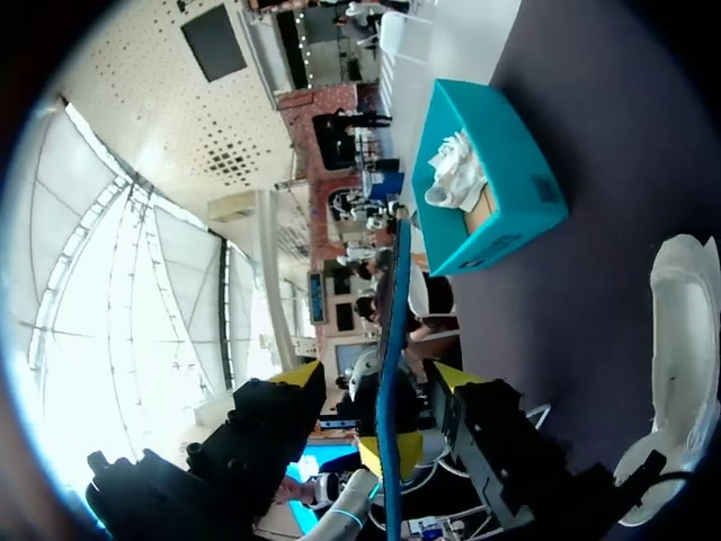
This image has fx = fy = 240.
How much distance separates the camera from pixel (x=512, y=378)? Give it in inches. 18.0 inches
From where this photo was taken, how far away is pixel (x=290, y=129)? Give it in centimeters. 534.7 centimeters
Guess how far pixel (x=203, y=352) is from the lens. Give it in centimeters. 536.6 centimeters
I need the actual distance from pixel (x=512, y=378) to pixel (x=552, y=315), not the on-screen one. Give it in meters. 0.218 meters
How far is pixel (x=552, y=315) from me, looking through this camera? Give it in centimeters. 32.6 centimeters
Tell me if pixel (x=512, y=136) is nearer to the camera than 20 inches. Yes
